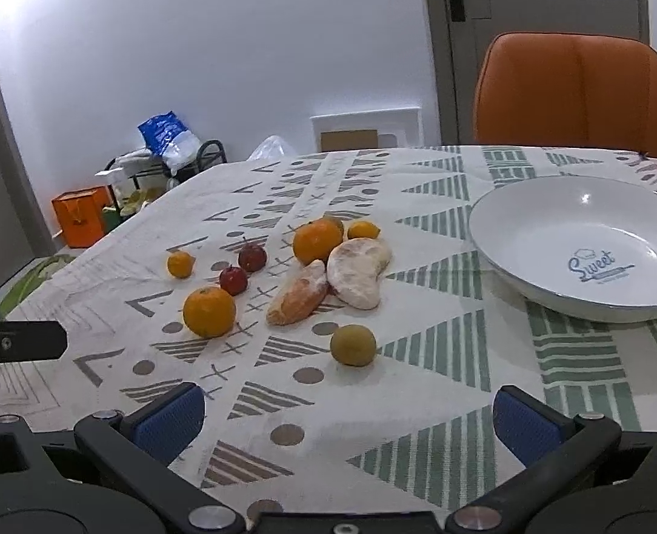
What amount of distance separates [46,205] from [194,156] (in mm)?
1341

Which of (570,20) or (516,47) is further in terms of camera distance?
(570,20)

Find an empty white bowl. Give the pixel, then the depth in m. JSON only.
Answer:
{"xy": [528, 217], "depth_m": 0.371}

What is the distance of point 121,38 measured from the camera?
75.98 inches

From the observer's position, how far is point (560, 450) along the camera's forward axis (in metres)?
0.071

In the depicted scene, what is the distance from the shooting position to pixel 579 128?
30.14 inches

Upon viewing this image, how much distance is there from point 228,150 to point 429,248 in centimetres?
188.6

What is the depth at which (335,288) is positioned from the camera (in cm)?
33.5

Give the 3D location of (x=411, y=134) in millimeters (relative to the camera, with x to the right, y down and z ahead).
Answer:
(339, -548, 1800)

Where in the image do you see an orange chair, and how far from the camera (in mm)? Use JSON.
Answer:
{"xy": [585, 94], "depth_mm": 749}

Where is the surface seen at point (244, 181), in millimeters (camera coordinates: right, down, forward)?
(-122, -124, 641)

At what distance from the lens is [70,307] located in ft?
1.342

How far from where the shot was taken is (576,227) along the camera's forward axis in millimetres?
363

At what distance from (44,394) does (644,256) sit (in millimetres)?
496

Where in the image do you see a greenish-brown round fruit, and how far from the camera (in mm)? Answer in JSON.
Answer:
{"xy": [352, 344], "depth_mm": 272}

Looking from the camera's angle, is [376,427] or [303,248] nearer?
[376,427]

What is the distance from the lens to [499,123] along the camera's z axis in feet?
2.430

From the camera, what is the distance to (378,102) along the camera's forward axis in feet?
5.888

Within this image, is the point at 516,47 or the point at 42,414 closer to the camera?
the point at 42,414

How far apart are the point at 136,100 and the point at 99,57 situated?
13.94 inches
